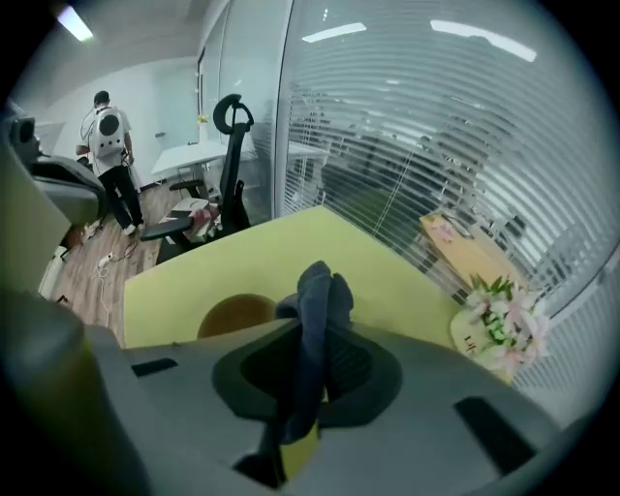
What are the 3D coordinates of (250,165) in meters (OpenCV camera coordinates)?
(-0.349, -0.468, 0.757)

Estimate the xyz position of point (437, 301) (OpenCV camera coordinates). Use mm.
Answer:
(283, 126, 254)

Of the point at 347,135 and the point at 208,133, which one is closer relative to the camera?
the point at 347,135

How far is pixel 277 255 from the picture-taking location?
0.322 meters

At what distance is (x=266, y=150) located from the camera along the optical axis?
60.5 cm

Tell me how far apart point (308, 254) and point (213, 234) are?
2.178ft

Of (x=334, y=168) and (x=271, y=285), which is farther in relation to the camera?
(x=334, y=168)

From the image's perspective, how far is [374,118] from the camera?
0.905ft

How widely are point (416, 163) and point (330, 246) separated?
0.921 feet

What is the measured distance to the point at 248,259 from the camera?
303mm

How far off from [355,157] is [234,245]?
397 mm

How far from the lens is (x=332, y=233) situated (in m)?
0.397

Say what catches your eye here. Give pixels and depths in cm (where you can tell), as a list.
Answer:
- cloth (315, 311): 9.5 cm
- person (121, 182)
- bowl (236, 315)

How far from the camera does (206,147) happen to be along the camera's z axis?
995mm

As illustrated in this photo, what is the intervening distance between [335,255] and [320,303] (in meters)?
0.247

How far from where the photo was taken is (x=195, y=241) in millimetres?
664

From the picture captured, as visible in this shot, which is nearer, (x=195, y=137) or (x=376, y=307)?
(x=376, y=307)

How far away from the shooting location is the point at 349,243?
1.220ft
